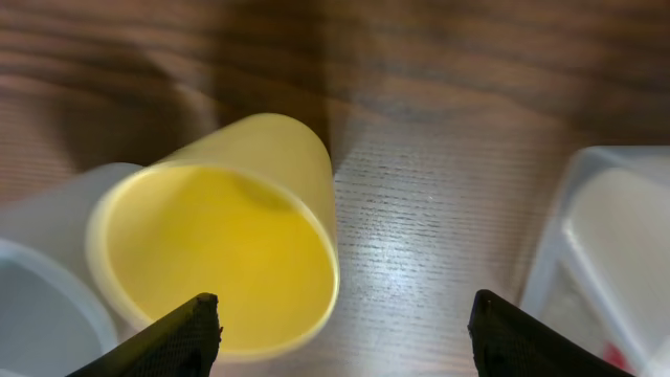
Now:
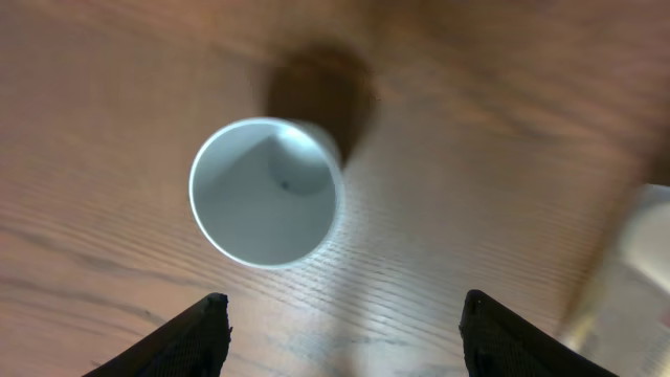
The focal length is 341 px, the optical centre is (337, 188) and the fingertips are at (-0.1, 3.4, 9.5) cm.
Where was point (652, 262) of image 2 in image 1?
[592, 252]
